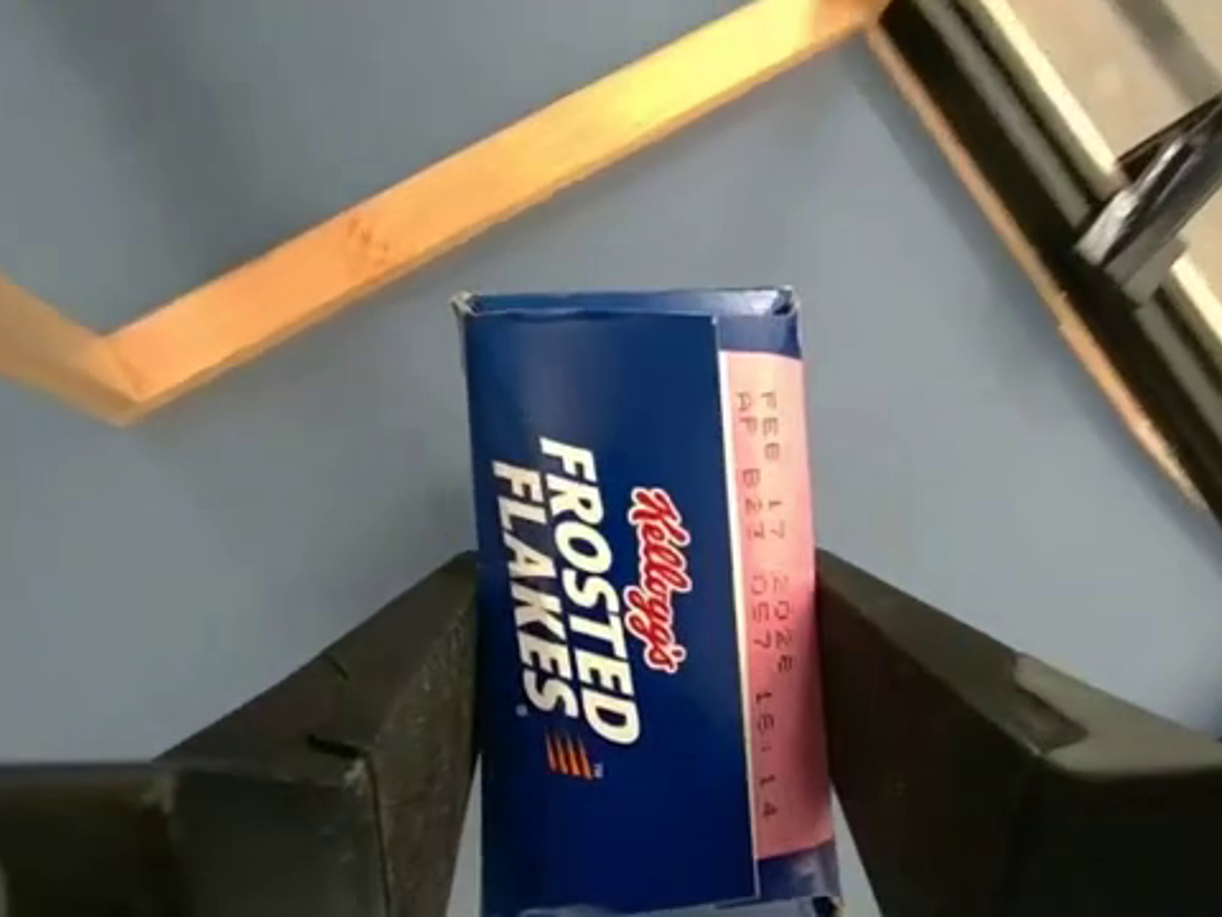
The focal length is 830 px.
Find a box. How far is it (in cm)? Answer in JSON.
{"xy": [637, 668], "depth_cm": 8.9}
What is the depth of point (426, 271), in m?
0.230
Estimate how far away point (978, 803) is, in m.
0.068
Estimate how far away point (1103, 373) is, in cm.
24.8
